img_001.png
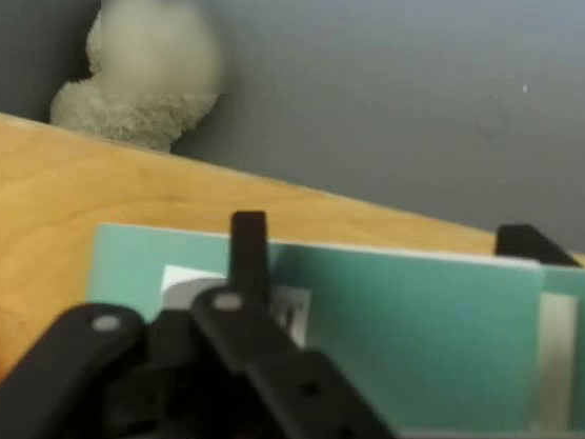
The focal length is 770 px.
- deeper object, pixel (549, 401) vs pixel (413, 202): Pixel (413, 202)
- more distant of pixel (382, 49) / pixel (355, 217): Pixel (382, 49)
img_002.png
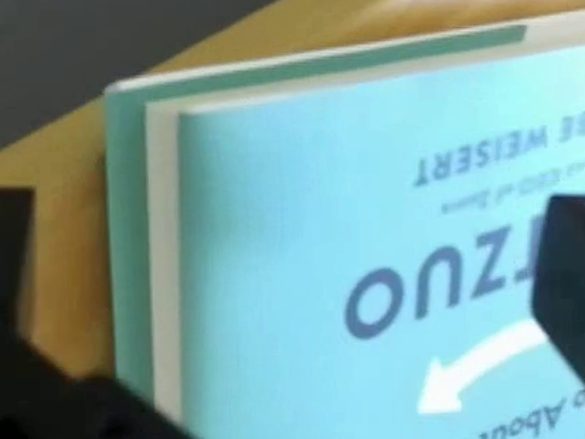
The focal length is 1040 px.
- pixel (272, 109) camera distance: 17.1cm
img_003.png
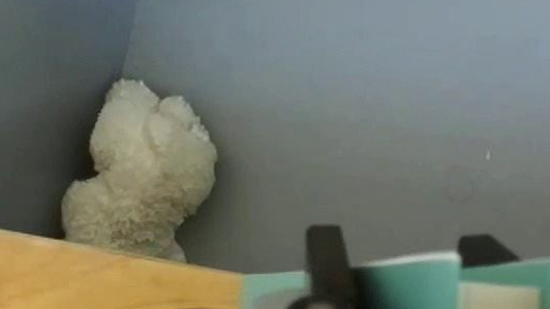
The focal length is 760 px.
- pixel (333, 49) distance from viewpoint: 53.8cm
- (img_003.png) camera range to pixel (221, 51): 57.0cm
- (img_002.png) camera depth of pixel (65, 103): 43.9cm
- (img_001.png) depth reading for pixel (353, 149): 47.7cm
